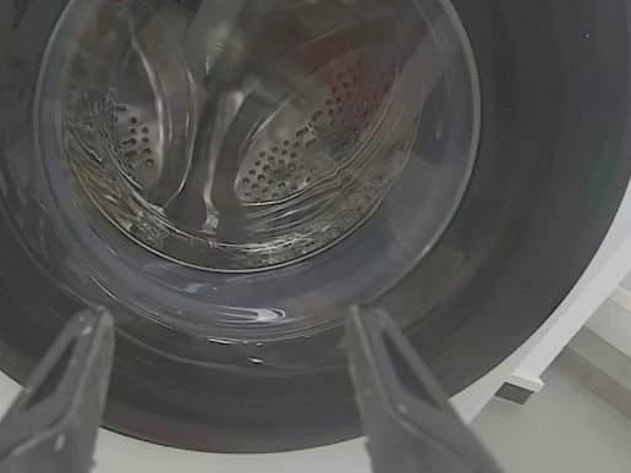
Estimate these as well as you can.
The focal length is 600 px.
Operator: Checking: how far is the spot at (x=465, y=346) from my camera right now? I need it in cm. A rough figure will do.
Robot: 48 cm.
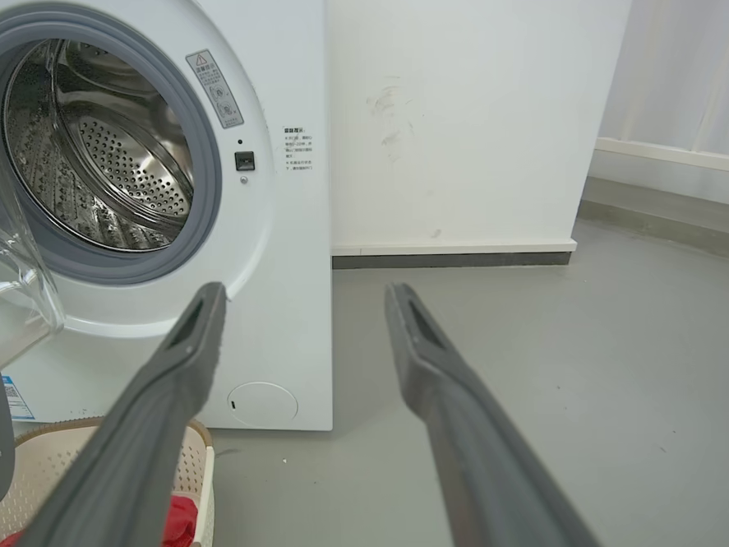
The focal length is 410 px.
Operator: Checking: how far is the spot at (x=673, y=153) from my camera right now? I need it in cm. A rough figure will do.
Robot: 152 cm.
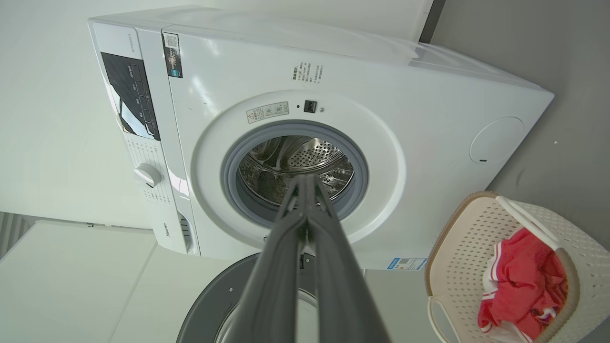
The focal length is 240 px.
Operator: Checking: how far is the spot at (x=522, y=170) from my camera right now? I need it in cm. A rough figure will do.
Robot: 50 cm.
